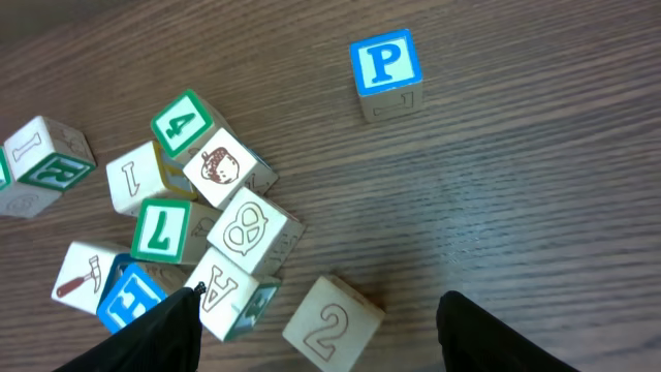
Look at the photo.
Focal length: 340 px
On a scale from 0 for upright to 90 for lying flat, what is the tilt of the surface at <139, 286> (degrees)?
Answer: 88
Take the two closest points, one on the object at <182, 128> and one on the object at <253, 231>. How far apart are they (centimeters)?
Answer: 4
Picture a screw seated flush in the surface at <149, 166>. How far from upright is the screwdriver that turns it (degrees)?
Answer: 2
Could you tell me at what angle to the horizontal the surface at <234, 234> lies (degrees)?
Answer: 0
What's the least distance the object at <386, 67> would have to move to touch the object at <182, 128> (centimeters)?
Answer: 7
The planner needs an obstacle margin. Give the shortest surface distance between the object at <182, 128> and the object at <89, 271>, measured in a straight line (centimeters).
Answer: 5
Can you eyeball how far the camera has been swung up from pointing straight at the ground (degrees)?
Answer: 19
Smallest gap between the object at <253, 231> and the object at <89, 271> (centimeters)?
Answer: 5
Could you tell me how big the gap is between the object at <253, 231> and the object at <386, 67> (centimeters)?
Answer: 6
